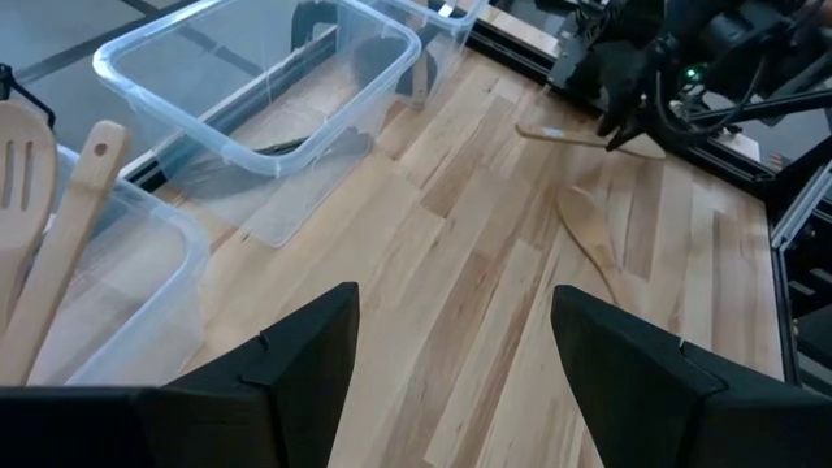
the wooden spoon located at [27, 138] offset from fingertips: left 25.4 cm, then up 2.5 cm, then forward 16.7 cm
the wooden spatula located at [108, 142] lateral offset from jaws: left 20.4 cm
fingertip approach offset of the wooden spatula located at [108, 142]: 16.6 cm
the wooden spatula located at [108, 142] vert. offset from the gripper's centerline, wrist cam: up 2.3 cm
